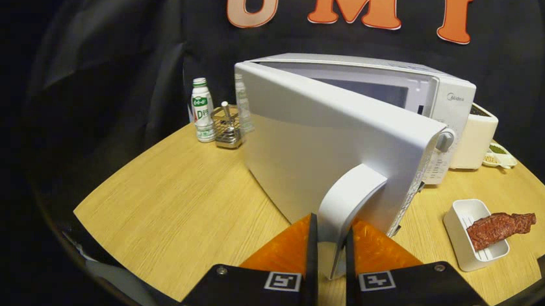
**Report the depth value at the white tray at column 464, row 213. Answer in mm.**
237 mm

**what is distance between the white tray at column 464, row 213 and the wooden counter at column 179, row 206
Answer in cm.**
52.0 cm

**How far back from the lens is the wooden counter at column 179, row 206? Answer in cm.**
38.4 cm

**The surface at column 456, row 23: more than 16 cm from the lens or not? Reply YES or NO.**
YES

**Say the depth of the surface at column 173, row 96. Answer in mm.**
961 mm

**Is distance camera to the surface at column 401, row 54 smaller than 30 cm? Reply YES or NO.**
NO

